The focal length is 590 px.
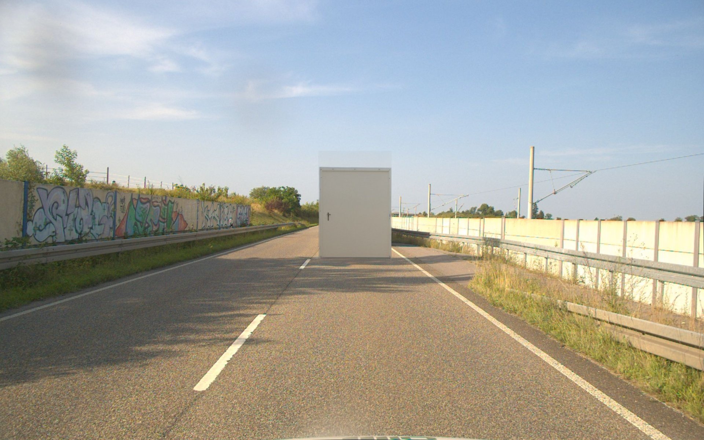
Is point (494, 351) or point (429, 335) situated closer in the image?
point (494, 351)

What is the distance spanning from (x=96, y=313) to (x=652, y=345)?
751 centimetres

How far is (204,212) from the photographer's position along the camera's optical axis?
115 ft

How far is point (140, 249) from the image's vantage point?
1809 centimetres

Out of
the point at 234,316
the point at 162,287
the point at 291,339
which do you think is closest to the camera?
the point at 291,339

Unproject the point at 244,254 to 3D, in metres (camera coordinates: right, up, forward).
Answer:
(-4.30, -1.37, 22.37)

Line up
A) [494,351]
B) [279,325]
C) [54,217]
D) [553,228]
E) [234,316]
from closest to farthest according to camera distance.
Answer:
[494,351], [279,325], [234,316], [54,217], [553,228]

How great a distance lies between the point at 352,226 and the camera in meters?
33.8

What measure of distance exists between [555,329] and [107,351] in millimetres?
5455

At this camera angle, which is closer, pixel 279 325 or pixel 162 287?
pixel 279 325

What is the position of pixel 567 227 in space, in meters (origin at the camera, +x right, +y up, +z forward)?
(11.11, -0.54, 31.38)

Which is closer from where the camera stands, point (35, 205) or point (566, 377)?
point (566, 377)

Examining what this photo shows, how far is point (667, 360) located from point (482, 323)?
315 cm

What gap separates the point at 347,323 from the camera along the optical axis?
27.6 ft

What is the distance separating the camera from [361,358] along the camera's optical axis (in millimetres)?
6382

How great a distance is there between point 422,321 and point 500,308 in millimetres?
1948

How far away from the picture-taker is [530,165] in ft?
126

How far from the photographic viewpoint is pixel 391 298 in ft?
35.7

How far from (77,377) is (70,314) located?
376cm

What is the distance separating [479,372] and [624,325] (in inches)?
81.8

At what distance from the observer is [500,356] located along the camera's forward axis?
654cm

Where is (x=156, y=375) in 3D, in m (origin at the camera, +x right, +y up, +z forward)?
(-1.91, -1.44, 5.61)

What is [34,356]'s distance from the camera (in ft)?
20.8
